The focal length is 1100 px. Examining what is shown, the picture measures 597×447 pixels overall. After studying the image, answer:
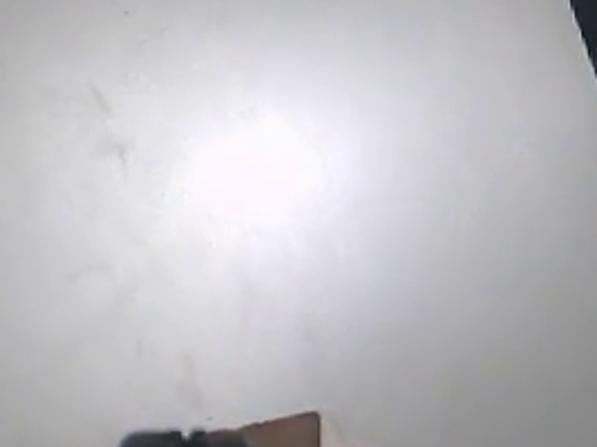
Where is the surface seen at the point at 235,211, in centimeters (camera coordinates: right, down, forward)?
(-1.8, -0.3, 31.1)

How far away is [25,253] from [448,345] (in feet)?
0.769

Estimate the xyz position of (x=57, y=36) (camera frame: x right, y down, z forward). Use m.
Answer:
(-0.058, -0.045, 0.259)

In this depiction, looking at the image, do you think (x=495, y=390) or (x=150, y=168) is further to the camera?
(x=495, y=390)

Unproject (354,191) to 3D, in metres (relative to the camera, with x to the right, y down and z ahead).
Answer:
(0.019, -0.011, 0.390)

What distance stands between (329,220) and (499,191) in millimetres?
199

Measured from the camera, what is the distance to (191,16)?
32.1cm

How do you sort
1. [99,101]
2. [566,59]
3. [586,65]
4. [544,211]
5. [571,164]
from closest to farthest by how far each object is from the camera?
1. [99,101]
2. [544,211]
3. [571,164]
4. [566,59]
5. [586,65]

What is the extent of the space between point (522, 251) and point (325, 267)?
8.66 inches

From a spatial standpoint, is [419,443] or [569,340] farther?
[569,340]

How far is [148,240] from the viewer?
26.9 centimetres

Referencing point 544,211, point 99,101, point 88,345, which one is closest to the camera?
point 88,345

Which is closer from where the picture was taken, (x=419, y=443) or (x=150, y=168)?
(x=150, y=168)

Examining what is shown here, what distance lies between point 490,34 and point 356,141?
0.763 feet

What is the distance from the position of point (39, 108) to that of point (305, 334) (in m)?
0.119

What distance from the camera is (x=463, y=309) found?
17.87 inches

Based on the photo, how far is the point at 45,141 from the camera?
24.3 centimetres

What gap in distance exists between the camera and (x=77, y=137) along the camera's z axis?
0.836 feet

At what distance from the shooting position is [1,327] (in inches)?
8.45

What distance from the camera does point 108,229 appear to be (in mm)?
255

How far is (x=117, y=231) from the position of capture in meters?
0.259

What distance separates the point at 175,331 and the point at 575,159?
1.598 ft

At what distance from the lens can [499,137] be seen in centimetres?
57.0
